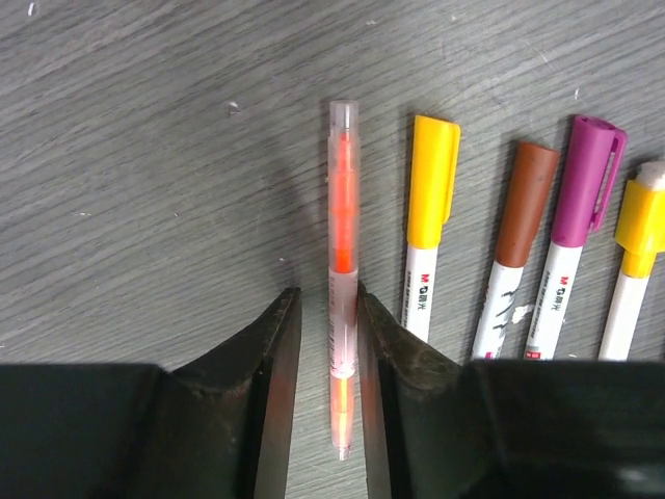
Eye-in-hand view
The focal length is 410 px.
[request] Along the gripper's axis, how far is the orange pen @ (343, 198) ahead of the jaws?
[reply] 0.4 inches
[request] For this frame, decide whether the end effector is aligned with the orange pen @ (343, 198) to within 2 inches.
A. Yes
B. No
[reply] A
